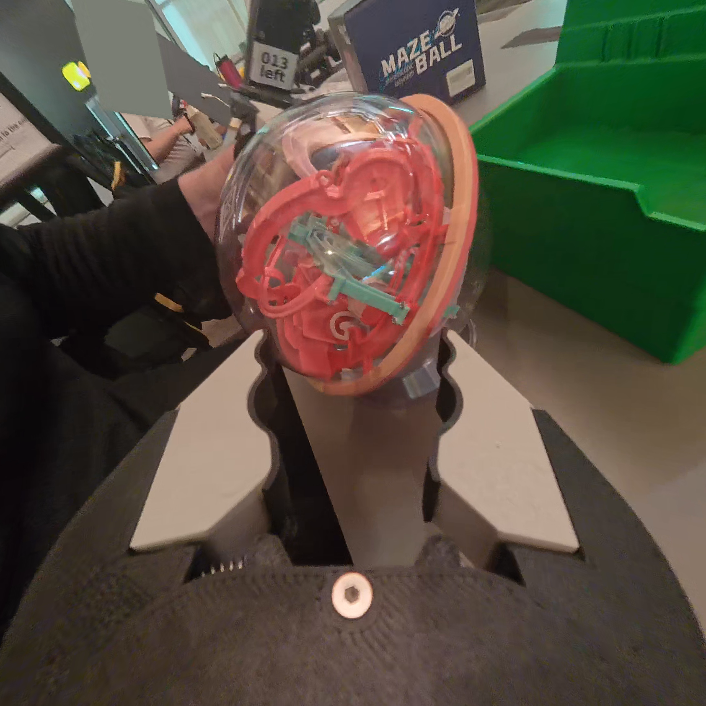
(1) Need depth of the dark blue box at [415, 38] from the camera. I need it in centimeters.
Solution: 47.7 cm
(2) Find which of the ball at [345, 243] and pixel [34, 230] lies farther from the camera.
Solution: pixel [34, 230]
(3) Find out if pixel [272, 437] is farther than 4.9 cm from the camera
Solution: yes
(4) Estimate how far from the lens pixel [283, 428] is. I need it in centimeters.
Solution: 28.2 cm
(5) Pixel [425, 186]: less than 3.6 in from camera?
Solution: no
